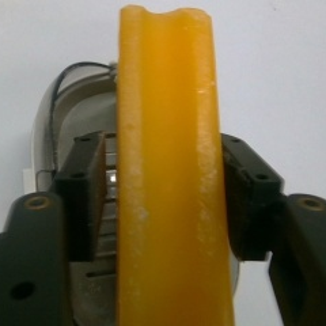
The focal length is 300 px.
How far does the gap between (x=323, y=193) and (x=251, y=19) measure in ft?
0.459

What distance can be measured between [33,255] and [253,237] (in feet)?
0.192

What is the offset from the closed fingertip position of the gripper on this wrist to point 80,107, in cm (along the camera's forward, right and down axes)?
(3.5, -3.6, -2.3)

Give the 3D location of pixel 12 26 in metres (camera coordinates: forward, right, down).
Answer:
(0.176, -0.094, -0.085)

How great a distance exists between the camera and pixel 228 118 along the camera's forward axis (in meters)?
0.207

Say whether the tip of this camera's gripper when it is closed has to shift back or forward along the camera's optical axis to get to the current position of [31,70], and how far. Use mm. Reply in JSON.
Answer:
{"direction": "forward", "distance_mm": 66}

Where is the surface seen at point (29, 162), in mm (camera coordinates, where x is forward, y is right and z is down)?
(163, -77, 0)

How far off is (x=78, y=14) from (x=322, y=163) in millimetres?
199

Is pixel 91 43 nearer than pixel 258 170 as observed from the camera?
No

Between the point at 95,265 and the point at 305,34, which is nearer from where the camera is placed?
the point at 95,265

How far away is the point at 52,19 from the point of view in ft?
0.604

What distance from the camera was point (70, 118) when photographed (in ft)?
0.465

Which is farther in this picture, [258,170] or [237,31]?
[237,31]

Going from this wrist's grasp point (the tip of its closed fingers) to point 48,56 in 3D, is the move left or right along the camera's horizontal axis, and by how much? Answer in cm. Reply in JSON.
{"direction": "left", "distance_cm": 6.8}

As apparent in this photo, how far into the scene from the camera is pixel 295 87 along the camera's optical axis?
0.229 m

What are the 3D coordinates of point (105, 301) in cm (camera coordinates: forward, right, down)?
(13.3, -2.7, 6.4)

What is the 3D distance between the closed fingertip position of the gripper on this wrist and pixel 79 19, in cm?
13.2

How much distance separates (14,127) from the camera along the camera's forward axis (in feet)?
0.540

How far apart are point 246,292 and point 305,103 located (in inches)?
5.59

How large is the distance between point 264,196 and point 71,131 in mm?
96

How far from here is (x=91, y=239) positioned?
0.083 metres

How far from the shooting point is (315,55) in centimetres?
24.2

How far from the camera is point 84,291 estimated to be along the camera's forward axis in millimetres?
132

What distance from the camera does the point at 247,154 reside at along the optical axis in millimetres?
95

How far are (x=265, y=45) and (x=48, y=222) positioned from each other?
0.220 metres

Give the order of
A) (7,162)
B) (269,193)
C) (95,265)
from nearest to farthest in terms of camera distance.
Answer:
(269,193)
(95,265)
(7,162)

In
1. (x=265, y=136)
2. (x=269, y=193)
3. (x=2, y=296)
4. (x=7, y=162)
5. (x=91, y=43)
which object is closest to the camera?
(x=2, y=296)
